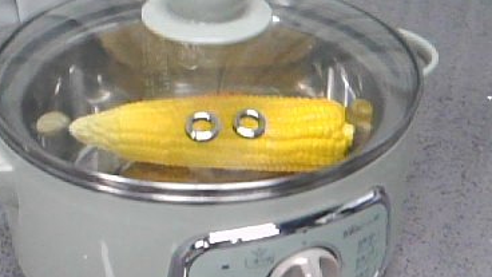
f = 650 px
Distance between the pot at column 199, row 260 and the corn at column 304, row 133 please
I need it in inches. 5.5 inches
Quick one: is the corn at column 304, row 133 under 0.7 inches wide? Nope
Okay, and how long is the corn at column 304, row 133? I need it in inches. 6.8 inches
